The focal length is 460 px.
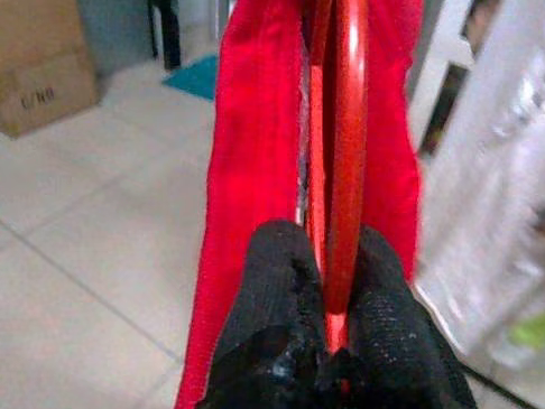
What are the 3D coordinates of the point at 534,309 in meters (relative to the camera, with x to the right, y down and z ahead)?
(0.327, 0.132, 0.552)

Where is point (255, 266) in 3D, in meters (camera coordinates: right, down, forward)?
(-0.003, 0.010, 0.073)

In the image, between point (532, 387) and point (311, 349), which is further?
point (532, 387)

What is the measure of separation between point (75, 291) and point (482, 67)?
0.874 m

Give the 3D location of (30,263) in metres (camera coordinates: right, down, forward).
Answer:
(-0.534, 0.132, 1.014)

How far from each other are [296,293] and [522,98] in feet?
1.827

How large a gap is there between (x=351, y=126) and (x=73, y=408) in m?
0.910

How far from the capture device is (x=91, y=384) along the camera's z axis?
0.838m

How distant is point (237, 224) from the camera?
125 millimetres

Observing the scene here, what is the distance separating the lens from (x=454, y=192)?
2.116 feet

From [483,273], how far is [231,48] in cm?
54.8

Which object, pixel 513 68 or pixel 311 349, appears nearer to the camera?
pixel 311 349

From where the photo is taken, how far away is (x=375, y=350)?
6.2 centimetres

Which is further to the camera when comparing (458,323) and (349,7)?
(458,323)

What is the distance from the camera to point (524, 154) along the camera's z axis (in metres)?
0.512

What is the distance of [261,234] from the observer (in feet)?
0.275

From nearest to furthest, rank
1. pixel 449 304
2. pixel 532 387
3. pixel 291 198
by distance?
pixel 291 198 → pixel 449 304 → pixel 532 387

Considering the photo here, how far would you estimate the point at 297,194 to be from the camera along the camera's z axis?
120mm

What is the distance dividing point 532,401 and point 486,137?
0.585 m

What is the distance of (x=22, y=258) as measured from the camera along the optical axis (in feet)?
3.364

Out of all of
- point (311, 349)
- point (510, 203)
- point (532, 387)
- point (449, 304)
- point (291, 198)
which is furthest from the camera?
point (532, 387)

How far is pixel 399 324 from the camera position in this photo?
64 mm

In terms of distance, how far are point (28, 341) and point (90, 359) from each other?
0.429 ft
